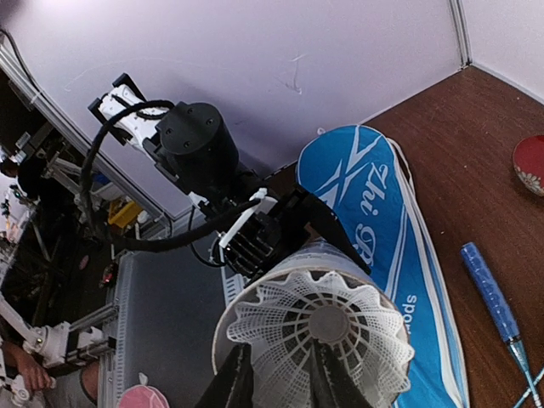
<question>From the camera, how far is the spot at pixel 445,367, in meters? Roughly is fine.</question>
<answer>0.29</answer>
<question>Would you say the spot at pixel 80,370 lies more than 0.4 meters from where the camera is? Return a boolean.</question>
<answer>true</answer>
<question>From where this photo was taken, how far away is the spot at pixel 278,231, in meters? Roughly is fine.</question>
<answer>0.18</answer>
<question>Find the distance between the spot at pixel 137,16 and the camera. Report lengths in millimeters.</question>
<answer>467</answer>
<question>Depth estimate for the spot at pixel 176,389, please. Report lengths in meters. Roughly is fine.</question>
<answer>0.46</answer>
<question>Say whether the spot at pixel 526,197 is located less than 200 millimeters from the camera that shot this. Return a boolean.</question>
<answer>false</answer>
